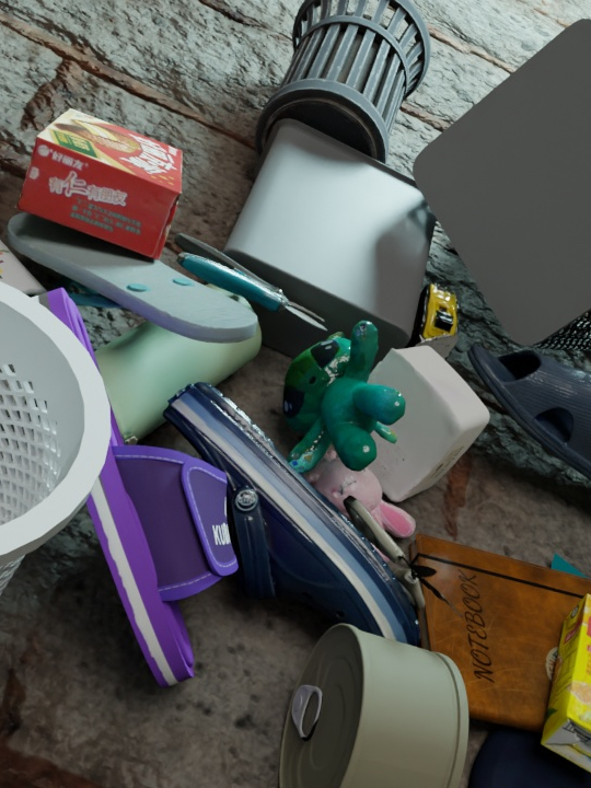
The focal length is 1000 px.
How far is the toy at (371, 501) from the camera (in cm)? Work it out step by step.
Opposite edges: (322, 456), (410, 536)
True size across the view ≈ 9.7 cm
Size in the image = sqrt((410 - 322)^2 + (536 - 456)^2) = 119 px
Depth = focal length * true size / size in the image = 1000 * 9.7 / 119 = 81.5 cm
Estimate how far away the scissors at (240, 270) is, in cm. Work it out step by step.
Opposite edges: (172, 246), (325, 323)
True size across the view ≈ 14.2 cm
Size in the image = sqrt((325 - 172)^2 + (323 - 246)^2) = 171 px
Depth = focal length * true size / size in the image = 1000 * 14.2 / 171 = 83.0 cm
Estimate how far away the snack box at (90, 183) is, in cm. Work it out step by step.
Opposite edges: (31, 154), (176, 207)
True size across the view ≈ 13.1 cm
Size in the image = sqrt((176 - 31)^2 + (207 - 154)^2) = 154 px
Depth = focal length * true size / size in the image = 1000 * 13.1 / 154 = 85.1 cm
